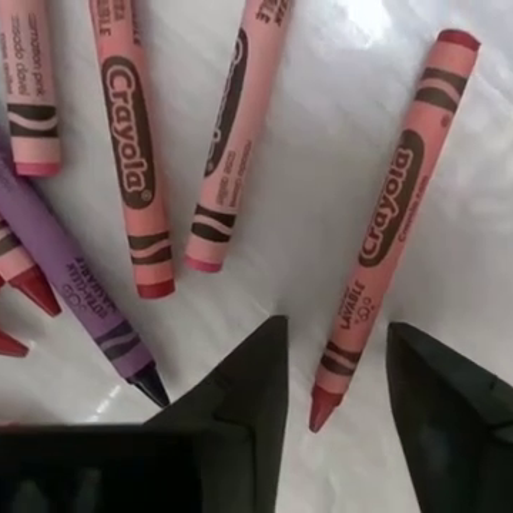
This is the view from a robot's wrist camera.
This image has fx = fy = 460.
Say the depth of the purple crayon seen at <23, 214>.
Answer:
Approximately 96 millimetres.
the depth at the red crayon seen at <385, 234>?
Answer:
Approximately 96 millimetres.
How long is the red crayon seen at <385, 234> from one end to the other?
Answer:
Approximately 91 millimetres.
